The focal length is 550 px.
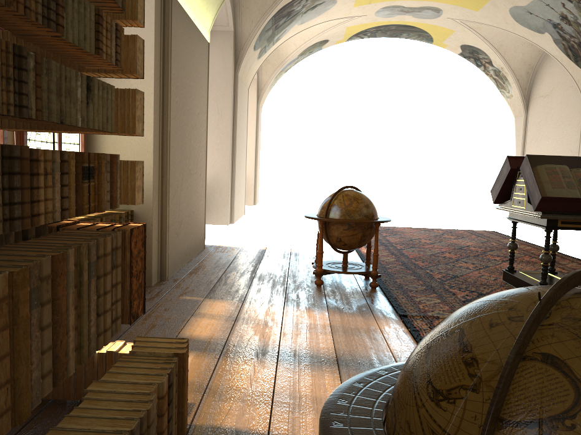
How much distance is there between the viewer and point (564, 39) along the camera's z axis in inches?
682

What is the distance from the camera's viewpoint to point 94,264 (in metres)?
2.71

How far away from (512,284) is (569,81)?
46.4ft

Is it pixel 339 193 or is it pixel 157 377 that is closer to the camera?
pixel 157 377

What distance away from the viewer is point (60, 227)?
3217 mm

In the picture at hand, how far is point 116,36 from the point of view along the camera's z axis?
290cm

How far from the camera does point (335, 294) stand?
7356 mm

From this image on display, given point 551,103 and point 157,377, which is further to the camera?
point 551,103

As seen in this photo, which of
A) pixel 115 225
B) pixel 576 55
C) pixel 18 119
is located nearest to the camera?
pixel 18 119

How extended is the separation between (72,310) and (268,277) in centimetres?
593

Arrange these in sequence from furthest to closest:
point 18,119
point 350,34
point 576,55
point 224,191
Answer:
point 350,34 > point 576,55 > point 224,191 > point 18,119

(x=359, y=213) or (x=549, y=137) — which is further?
(x=549, y=137)

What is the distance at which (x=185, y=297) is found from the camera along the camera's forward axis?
6.85 meters

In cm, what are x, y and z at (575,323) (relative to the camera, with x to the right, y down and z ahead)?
(65, 24, 125)

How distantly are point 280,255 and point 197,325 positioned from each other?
4.84 m

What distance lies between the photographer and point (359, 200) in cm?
780

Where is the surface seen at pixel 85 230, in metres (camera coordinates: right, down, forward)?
(-1.18, 0.08, 3.13)

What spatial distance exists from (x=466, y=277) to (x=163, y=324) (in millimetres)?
5232

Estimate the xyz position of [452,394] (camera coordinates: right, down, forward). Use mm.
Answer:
(376, 411, 1266)

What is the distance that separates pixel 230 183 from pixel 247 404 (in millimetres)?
11812

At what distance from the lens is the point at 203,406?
377cm

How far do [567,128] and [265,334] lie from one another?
1766 centimetres

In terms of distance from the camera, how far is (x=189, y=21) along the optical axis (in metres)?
8.76
